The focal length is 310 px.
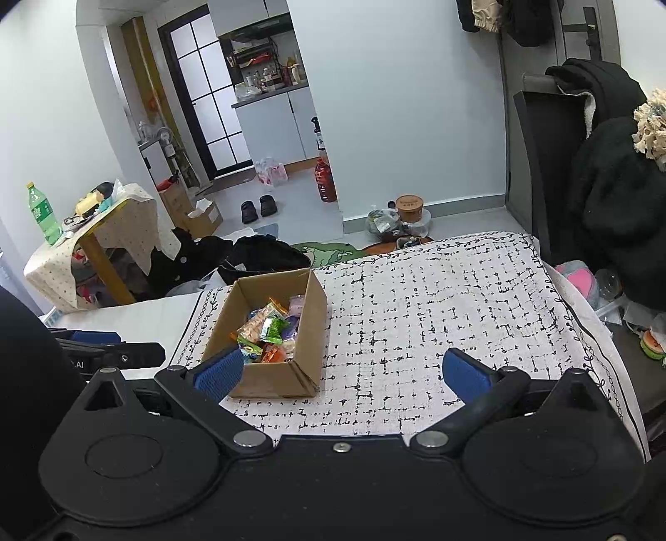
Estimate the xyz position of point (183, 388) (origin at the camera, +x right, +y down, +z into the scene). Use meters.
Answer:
(-0.044, 0.032, 0.074)

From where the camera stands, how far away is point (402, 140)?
1386mm

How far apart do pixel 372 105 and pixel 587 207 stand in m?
1.162

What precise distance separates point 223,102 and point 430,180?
2384 millimetres

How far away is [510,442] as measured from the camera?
50 millimetres

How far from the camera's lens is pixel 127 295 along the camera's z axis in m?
1.041

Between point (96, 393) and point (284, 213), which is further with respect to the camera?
point (284, 213)

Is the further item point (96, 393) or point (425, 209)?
point (425, 209)

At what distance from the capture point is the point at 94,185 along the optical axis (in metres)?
1.347

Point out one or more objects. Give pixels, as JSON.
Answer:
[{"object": "green bottle", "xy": [42, 212]}]

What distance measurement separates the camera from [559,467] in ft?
0.128

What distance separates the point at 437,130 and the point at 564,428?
153.7 cm

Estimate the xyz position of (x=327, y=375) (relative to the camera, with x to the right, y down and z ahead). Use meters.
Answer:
(-0.021, 0.157, 0.465)

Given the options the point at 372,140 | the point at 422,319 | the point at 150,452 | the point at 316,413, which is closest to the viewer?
the point at 150,452

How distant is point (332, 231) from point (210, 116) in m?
2.186

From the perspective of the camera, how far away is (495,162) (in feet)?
4.613

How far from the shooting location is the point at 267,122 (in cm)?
238.4

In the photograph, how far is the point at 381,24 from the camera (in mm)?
1026
